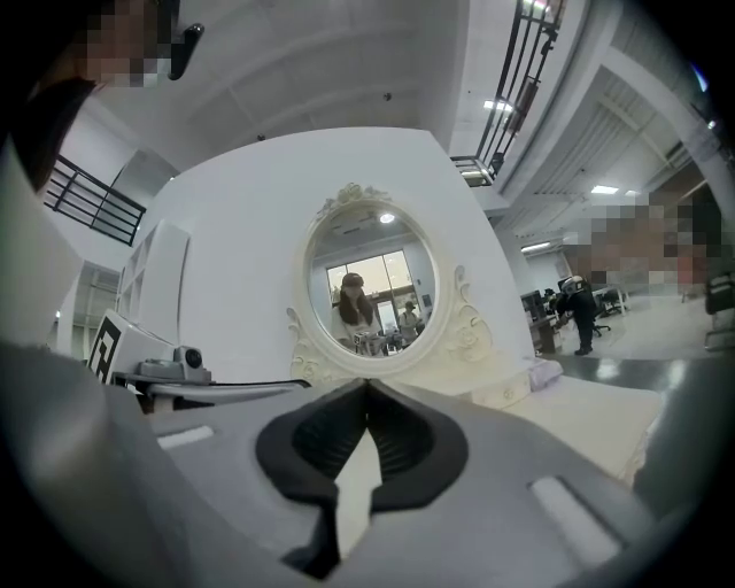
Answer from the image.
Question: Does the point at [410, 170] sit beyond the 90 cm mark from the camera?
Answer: Nope

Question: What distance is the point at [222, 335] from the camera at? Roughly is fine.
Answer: 65 cm

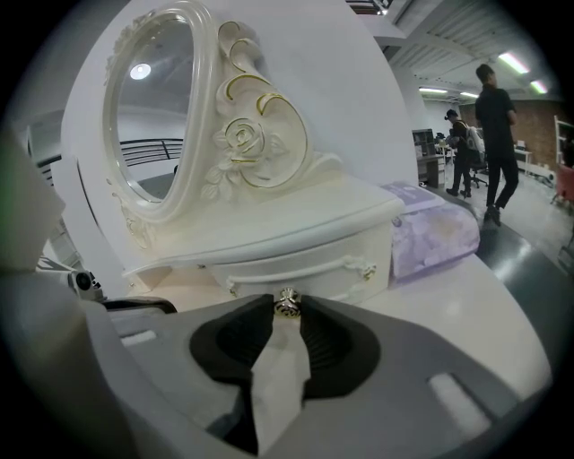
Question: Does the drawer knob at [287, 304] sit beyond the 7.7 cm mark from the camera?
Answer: Yep

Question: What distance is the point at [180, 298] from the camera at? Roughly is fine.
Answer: 23 cm

